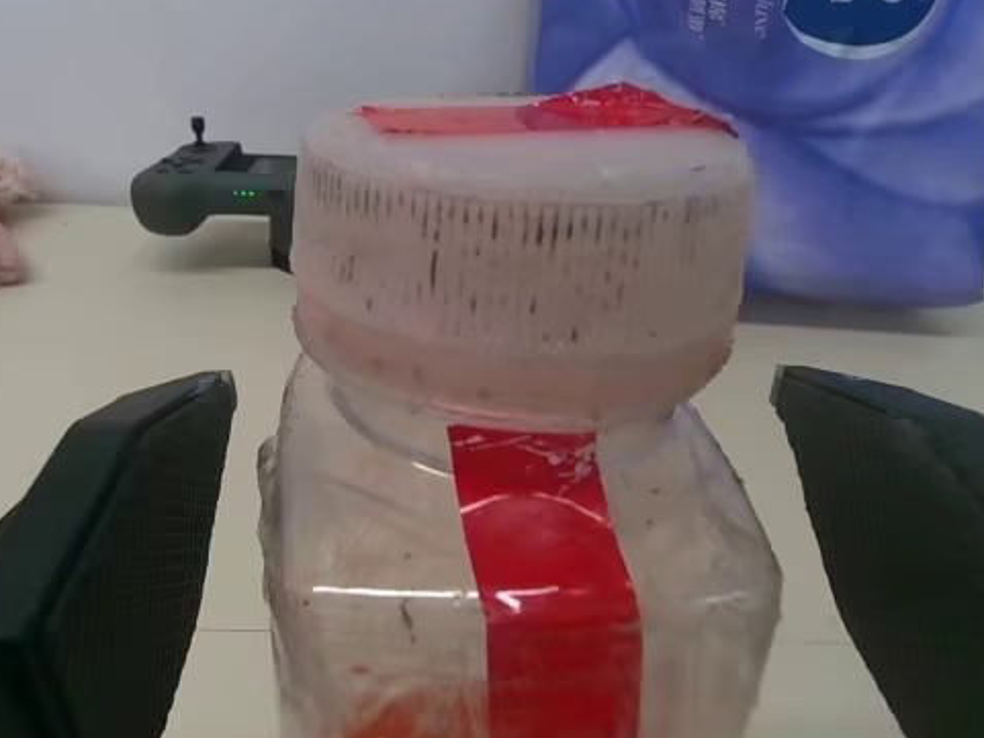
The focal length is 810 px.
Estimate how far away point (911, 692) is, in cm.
7.4
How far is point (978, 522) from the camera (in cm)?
6.5
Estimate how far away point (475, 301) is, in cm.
6.4
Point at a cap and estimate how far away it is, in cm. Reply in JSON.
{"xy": [506, 254], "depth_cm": 6.2}
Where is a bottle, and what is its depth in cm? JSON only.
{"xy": [522, 575], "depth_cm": 6.7}
